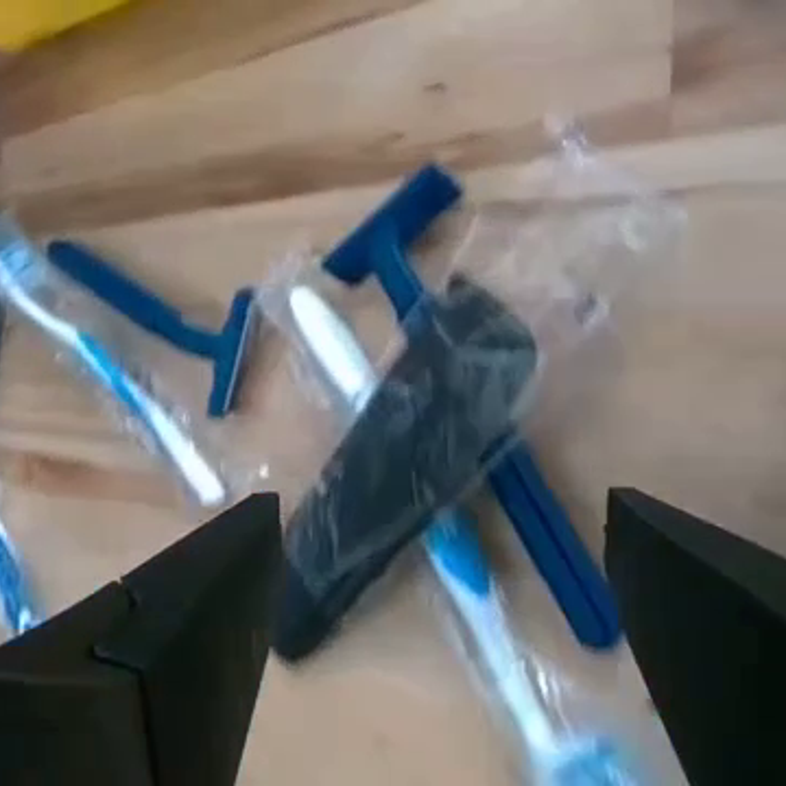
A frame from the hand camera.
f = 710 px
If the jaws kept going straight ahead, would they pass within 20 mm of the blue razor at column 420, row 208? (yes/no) no
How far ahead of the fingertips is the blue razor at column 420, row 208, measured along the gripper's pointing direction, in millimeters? 85 mm along the approach axis.
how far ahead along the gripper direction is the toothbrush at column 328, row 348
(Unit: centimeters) 9.2 cm from the fingertips.
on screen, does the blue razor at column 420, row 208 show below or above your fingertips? The blue razor at column 420, row 208 appears above the fingertips in the picture.
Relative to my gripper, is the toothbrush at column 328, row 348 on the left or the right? From what I can see, left.
